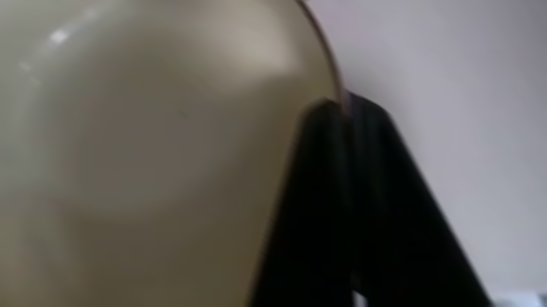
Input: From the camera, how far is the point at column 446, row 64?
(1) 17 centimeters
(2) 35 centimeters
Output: 1
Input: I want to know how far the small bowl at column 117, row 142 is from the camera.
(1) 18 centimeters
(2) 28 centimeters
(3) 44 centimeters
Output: 1
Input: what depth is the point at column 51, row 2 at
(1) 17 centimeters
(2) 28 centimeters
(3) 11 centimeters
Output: 1
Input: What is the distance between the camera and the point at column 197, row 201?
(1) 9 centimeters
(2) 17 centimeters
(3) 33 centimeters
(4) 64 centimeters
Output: 2
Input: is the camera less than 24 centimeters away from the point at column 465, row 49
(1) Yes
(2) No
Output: 1
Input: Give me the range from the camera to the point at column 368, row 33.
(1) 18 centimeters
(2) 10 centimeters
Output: 1
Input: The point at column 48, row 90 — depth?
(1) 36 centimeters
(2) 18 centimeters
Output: 2
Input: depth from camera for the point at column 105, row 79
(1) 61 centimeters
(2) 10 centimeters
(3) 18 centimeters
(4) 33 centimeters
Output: 3
